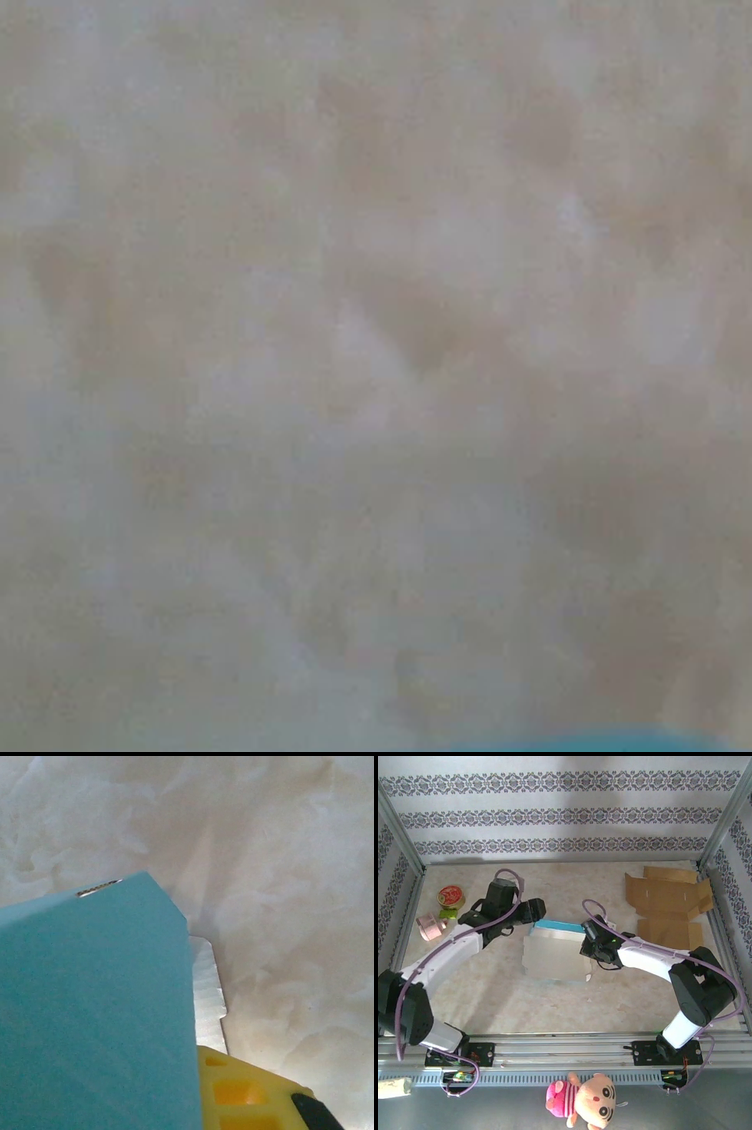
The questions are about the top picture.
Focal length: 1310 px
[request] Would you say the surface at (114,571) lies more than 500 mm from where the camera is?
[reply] No
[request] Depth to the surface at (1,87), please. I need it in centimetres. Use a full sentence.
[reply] Along the camera's viewing axis, the surface at (1,87) is 31.6 cm out.
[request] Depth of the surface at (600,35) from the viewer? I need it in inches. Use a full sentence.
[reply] The z-distance from the camera to the surface at (600,35) is 16.5 in.
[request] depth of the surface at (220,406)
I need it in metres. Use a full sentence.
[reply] The surface at (220,406) has a depth from the camera of 0.314 m.
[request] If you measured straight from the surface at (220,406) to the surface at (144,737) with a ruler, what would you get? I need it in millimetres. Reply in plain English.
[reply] Straight-line distance, the surface at (220,406) to the surface at (144,737): 81 mm.
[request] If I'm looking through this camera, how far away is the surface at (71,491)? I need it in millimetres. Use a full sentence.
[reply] The distance between the lens and the surface at (71,491) is 290 mm.
